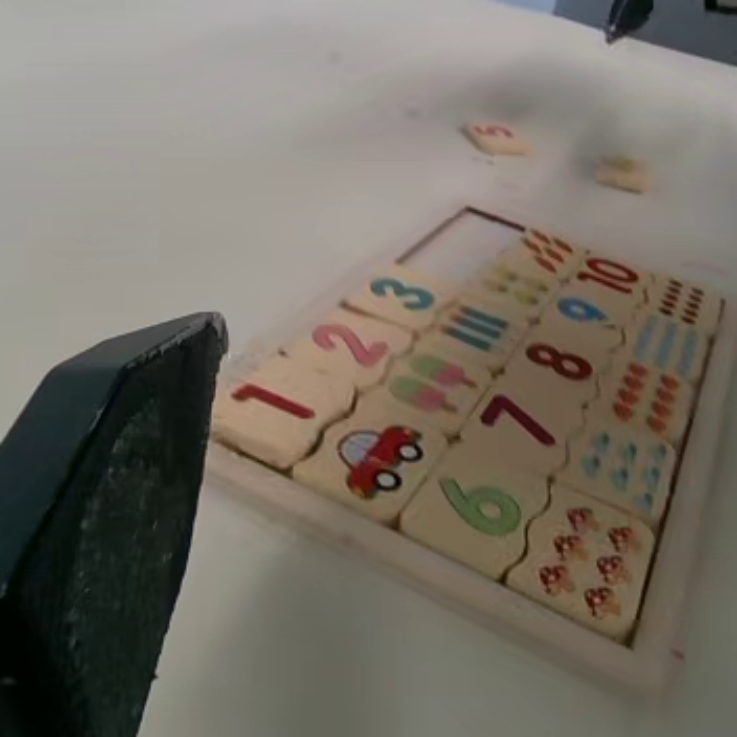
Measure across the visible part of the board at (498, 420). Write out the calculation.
Physical size: about 12.6 cm
Edge pixels: (282, 332), (705, 504)
Size in the image = sqrt((705 - 282)^2 + (504 - 332)^2) = 457 px
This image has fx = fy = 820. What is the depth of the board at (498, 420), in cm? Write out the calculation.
Distance = focal length * physical size / size in the image = 820 * 12.6 / 457 = 22.6 cm
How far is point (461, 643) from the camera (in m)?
0.163
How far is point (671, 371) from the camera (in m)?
0.266
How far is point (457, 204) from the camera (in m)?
0.361
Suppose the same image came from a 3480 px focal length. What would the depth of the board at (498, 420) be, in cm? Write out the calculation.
Distance = focal length * physical size / size in the image = 3480 * 12.6 / 457 = 95.9 cm
